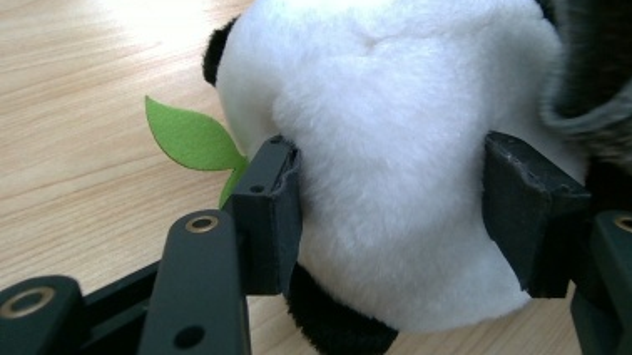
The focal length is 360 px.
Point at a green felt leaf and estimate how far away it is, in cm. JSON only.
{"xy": [191, 138], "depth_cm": 17.9}
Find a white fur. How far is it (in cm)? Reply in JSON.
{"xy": [393, 136], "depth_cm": 8.6}
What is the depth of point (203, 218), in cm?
7.1
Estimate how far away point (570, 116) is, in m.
0.103
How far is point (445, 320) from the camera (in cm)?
9.4
